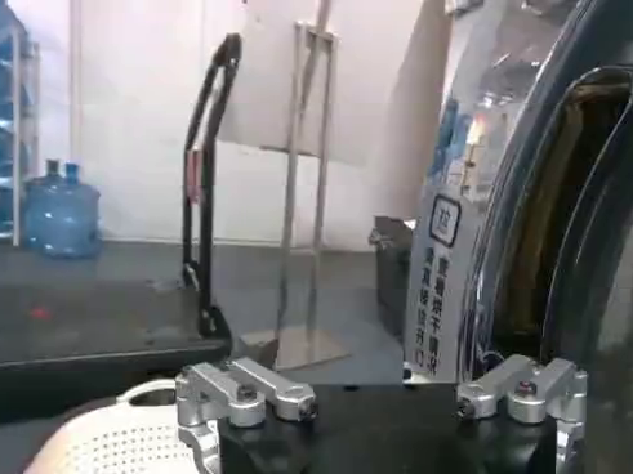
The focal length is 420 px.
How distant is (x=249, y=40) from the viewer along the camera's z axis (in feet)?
3.96

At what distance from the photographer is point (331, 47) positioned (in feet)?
4.34

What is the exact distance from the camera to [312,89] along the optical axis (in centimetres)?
135.1

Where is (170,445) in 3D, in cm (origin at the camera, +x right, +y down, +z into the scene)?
(-23.3, 33.5, 68.9)

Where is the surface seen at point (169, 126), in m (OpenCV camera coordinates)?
(-0.978, -0.738, 2.917)

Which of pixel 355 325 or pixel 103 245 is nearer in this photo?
pixel 355 325

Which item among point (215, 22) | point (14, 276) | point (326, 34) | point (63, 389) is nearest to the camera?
point (63, 389)

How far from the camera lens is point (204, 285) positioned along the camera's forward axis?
3.228ft

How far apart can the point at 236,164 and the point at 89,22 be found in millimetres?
1199

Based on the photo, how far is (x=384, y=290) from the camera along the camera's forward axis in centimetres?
165.2

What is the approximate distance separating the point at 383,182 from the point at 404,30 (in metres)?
1.65

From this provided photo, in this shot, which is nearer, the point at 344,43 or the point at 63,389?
the point at 63,389

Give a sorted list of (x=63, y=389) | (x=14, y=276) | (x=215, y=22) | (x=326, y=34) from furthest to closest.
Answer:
(x=215, y=22) > (x=14, y=276) > (x=326, y=34) > (x=63, y=389)

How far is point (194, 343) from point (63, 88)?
2.43m

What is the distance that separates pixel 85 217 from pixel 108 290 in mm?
1382

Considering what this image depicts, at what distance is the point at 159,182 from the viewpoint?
9.647ft

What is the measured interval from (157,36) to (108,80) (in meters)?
0.42

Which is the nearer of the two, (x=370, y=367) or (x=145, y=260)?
(x=370, y=367)

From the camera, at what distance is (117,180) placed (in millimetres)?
2870

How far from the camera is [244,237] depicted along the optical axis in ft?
9.84

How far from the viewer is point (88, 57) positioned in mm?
2715

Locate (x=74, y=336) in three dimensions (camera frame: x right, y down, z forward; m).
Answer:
(-0.529, 0.219, 0.959)

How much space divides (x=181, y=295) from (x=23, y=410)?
18.46 inches
